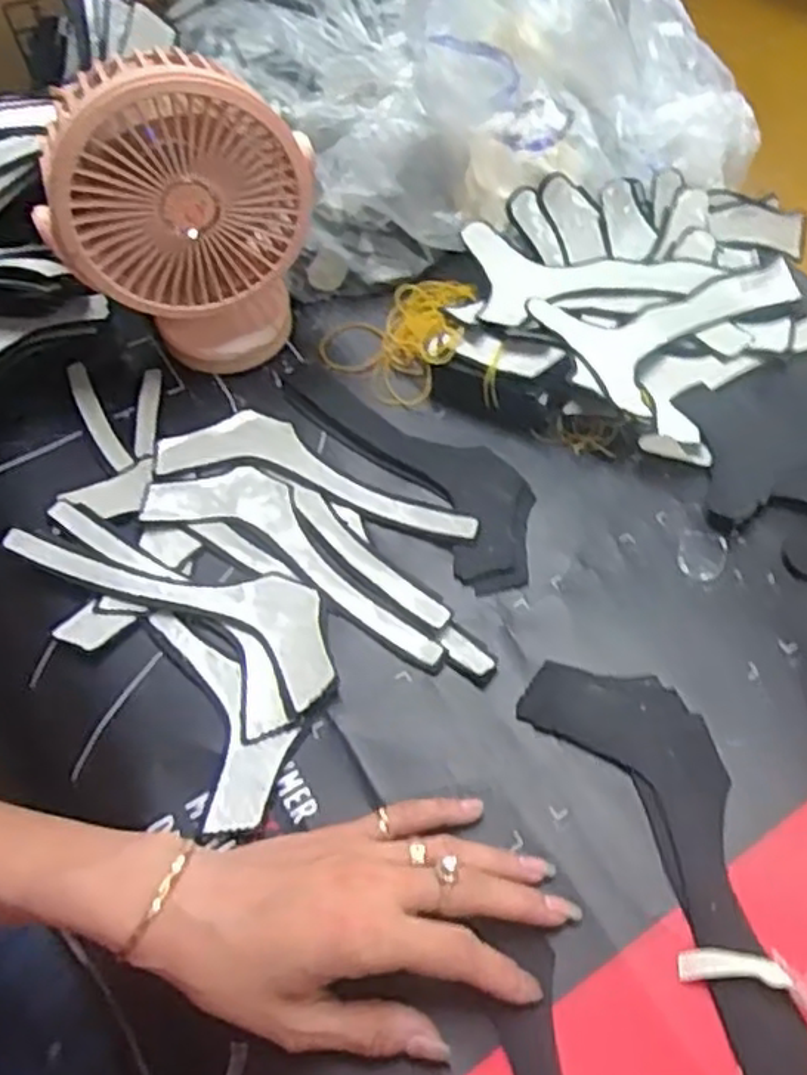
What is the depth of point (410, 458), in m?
0.488
